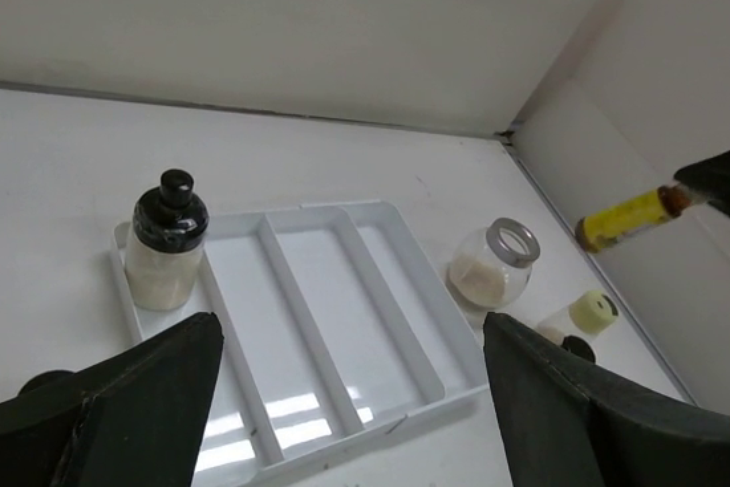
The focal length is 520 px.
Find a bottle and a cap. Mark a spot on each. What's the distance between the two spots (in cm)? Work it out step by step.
Bottle: pixel (169, 228), depth ≈ 40.9 cm
Cap: pixel (593, 312), depth ≈ 59.6 cm
Offset in the image plane ≈ 42.4 cm
Depth offset = 59.6 - 40.9 = 18.7 cm
Total distance = √(offset in the image plane² + depth offset²) = √(42.4² + 18.7²) = 46.3 cm
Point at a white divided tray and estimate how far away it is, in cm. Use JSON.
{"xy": [348, 345], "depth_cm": 54.9}
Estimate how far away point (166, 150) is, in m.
0.619
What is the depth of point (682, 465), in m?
0.055
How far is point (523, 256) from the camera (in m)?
0.604
